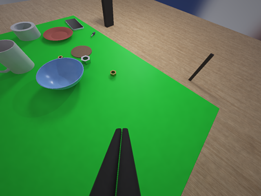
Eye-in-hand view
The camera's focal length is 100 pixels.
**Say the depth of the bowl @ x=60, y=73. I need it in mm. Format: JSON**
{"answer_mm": 419}

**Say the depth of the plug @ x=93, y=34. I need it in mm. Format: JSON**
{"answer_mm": 596}

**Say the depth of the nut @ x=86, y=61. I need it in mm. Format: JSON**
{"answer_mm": 455}

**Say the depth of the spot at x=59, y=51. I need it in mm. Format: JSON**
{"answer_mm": 504}

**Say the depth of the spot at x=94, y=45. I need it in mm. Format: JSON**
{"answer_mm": 552}

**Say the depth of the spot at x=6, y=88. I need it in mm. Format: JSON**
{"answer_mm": 370}

